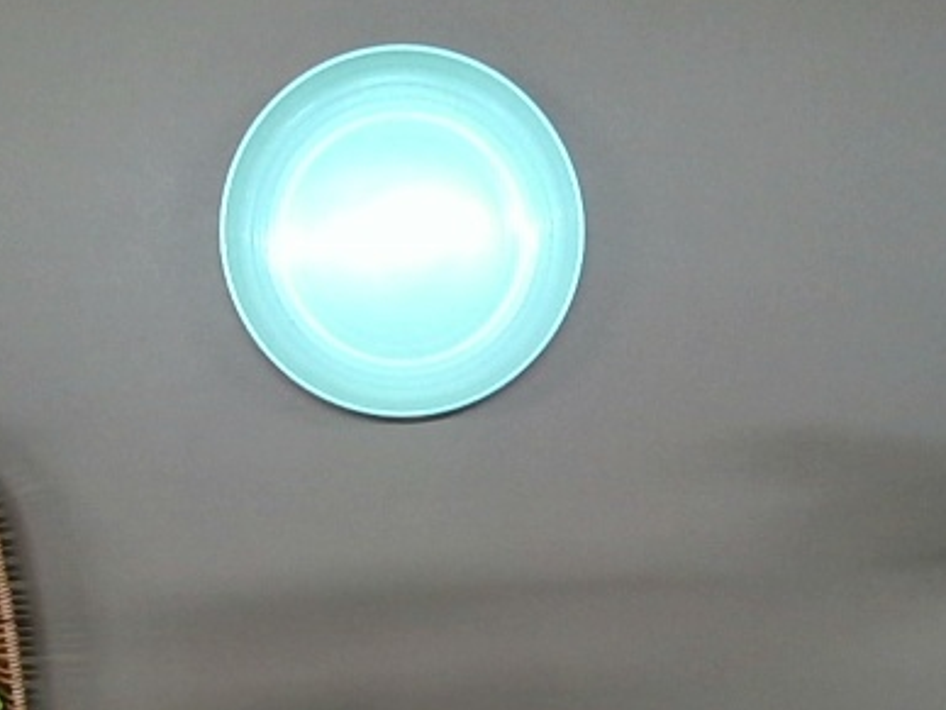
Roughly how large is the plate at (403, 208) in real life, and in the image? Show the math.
True size ≈ 19.9 cm
Edges: (402, 45), (402, 415)
Apparent size = 415 - 45 = 370 px
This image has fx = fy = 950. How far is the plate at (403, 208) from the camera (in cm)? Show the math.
Distance from the camera = focal length × true size / apparent size = 950 × 19.9 / 370 = 51.1 cm
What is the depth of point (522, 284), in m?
0.526
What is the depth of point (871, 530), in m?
0.550
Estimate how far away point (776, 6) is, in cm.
51.4
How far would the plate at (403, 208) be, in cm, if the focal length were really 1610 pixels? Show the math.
Distance from the camera = focal length × true size / apparent size = 1610 × 19.9 / 370 = 86.6 cm
